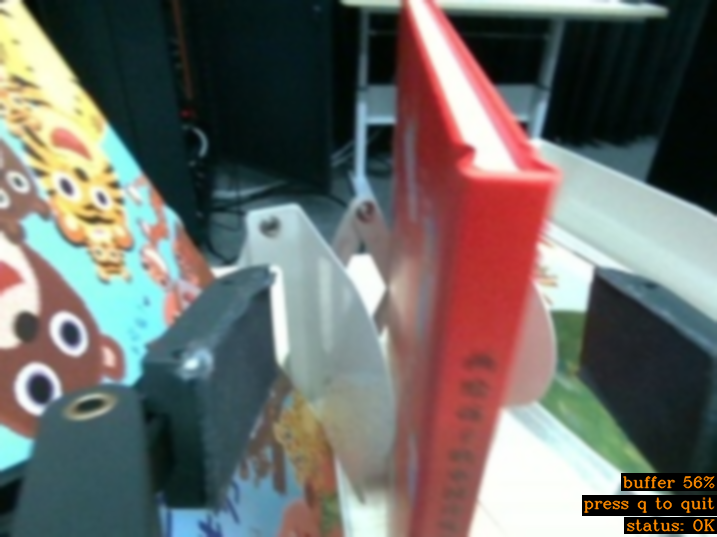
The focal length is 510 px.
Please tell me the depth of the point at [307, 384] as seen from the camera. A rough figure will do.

Around 11 inches

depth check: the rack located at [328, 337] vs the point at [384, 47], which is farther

The point at [384, 47]

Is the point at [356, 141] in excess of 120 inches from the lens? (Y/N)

N

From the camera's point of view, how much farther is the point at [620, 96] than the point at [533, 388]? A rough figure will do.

Around 83 inches

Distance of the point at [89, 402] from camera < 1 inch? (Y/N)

N

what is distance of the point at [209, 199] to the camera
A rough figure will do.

Around 70 inches

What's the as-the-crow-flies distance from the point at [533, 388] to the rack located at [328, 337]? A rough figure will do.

Around 4 inches

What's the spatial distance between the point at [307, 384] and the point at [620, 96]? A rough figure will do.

Around 100 inches

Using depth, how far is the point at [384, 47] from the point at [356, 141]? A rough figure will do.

Around 15 inches

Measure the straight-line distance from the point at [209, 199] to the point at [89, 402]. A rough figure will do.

Around 70 inches

